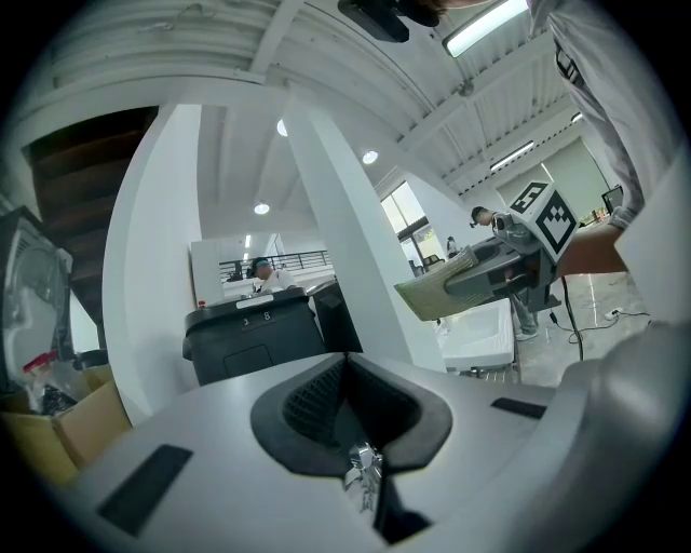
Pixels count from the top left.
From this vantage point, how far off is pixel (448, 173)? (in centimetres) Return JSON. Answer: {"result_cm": 300.7}
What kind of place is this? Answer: A bright indoor workspace with white pillars
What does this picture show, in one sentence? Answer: A fisheye view past a gripper's dark jaws shows a bright indoor space with white pillars, a dark bin, people in the background and another device with black-and-white square markers.
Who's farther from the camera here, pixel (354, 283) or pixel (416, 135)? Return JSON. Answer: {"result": "pixel (416, 135)"}
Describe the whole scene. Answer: A gripper with dark jaws fills the bottom of a fisheye view, with something shiny and silvery between the jaws. On the right, an arm reaches in beside a grey device with a black-and-white marker cube, while a dark lidded bin and an open cardboard box are on the left. White pillars, ceiling lights and a few people can be seen further back.
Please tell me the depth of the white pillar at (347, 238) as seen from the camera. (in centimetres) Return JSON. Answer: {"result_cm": 65.8}
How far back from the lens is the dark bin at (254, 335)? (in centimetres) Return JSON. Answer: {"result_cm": 53.6}
